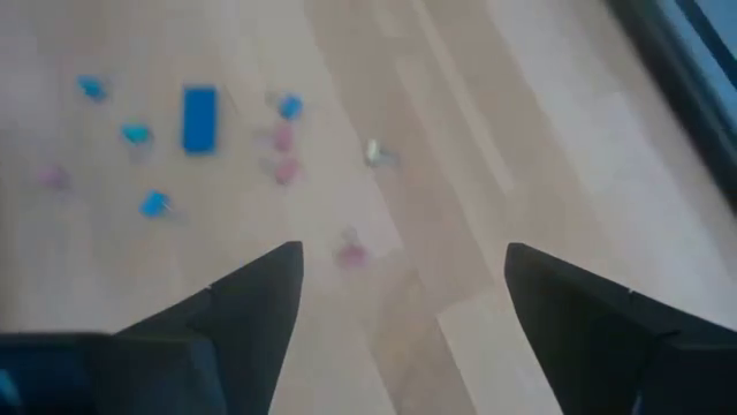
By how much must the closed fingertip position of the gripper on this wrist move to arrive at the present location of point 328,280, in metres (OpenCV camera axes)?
(-0.036, 0.031, 0.137)

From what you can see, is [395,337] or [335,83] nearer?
[395,337]

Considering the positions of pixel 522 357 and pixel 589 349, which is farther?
pixel 522 357

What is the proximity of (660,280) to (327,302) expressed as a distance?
235 mm

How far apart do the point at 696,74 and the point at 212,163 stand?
0.37 m

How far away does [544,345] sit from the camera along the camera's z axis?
0.09m

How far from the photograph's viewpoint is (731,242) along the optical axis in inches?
10.76

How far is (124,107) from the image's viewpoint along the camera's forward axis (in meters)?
0.26

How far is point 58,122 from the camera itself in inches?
9.92

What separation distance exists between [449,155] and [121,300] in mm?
241

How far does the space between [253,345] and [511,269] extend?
7.0 cm

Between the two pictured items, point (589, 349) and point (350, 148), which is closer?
point (589, 349)

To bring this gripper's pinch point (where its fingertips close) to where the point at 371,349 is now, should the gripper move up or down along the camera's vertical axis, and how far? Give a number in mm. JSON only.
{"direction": "down", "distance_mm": 73}

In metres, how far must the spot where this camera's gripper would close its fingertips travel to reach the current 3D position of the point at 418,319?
0.15

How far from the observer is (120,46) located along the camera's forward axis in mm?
269

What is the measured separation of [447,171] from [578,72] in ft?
0.48

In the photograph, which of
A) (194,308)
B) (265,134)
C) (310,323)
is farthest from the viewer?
(265,134)

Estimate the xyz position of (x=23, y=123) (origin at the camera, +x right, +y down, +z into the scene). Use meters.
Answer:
(-0.233, -0.055, 0.249)

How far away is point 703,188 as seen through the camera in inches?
11.17

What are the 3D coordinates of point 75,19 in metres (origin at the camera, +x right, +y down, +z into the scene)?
(-0.216, -0.138, 0.272)

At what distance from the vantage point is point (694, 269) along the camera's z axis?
0.873ft

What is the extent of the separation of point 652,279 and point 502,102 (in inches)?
6.58

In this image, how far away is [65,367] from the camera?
0.04 meters

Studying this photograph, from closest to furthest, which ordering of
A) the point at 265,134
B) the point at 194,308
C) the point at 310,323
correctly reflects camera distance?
the point at 194,308
the point at 310,323
the point at 265,134

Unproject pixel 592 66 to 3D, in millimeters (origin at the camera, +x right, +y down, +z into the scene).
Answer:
(186, -115, 305)

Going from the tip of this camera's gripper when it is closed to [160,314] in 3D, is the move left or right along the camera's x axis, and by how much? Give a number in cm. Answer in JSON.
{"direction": "left", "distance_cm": 4.8}

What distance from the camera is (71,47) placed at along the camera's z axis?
0.27 m
